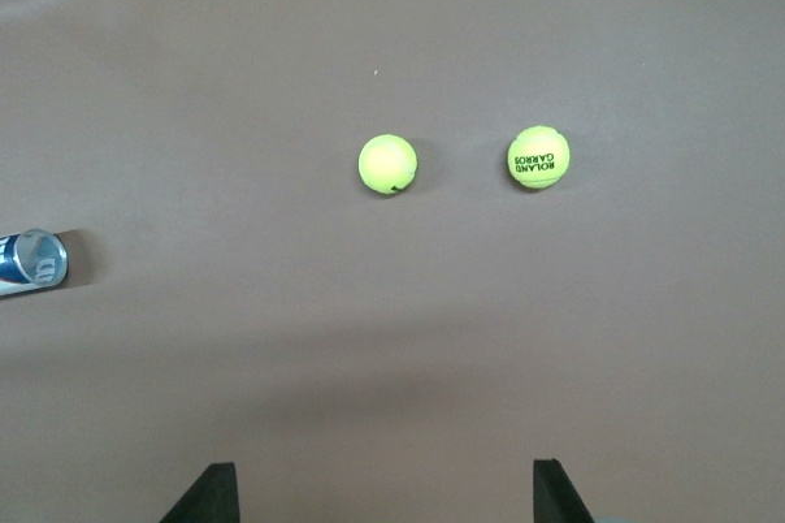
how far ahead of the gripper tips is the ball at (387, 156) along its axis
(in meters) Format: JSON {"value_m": 0.418}
